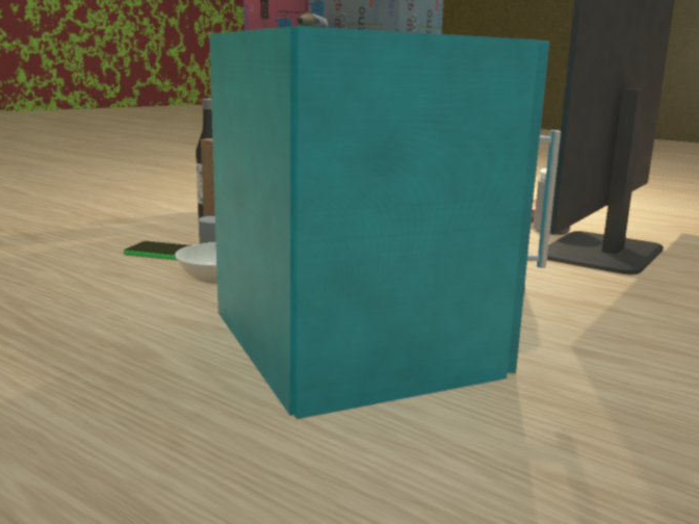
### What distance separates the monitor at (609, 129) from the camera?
107.0 centimeters

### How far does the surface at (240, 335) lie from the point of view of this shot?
76.7 centimeters

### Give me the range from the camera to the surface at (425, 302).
63.7 centimeters

